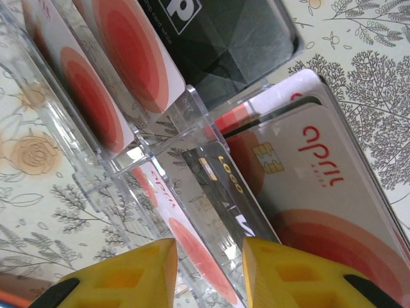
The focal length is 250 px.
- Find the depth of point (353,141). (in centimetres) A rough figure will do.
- 7 centimetres.
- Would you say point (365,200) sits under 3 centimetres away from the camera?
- No.
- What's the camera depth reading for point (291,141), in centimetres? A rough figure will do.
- 8 centimetres.
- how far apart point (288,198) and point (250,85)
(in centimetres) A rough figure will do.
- 4 centimetres.
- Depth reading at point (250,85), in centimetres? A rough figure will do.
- 8 centimetres.
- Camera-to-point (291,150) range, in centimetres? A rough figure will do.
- 8 centimetres.
